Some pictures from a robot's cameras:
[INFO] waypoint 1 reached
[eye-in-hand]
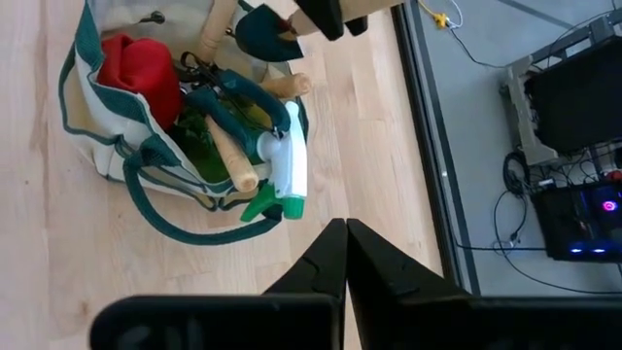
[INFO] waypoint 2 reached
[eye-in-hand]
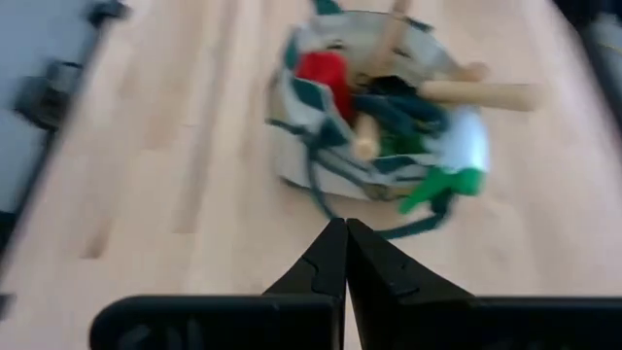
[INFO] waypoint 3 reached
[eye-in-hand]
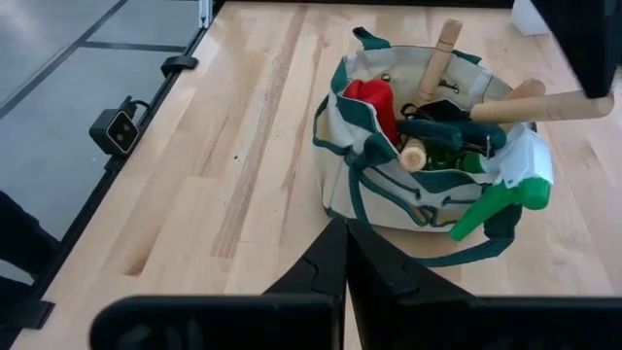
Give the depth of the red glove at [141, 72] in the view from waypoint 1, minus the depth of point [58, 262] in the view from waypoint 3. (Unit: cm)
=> -12.1 cm
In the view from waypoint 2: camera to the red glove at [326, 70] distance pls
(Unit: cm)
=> 27.1 cm
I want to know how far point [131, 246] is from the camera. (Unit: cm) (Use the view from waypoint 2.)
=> 33.3 cm
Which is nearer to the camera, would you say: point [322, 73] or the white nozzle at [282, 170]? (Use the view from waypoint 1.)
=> the white nozzle at [282, 170]
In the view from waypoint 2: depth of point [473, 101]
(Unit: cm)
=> 23.1 cm
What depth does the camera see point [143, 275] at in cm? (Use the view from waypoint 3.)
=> 32.8 cm
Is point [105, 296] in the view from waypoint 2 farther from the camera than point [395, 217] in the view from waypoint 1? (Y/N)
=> N
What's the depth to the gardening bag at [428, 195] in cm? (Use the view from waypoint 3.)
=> 23.7 cm
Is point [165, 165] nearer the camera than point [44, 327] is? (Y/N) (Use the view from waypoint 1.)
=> Y
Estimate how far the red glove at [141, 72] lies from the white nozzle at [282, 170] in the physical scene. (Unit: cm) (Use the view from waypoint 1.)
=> 12.0 cm
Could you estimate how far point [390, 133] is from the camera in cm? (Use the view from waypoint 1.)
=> 50.3 cm
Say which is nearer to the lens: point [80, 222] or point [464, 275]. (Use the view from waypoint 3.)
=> point [464, 275]
